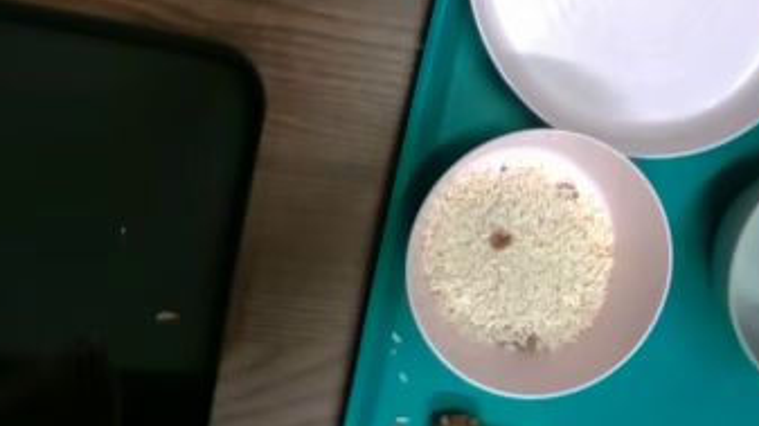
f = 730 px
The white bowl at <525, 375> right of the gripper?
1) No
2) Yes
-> 2)
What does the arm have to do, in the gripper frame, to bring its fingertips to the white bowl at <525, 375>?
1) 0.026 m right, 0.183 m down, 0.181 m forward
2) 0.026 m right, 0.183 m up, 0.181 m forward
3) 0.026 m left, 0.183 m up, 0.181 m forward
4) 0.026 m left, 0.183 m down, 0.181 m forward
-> 1)
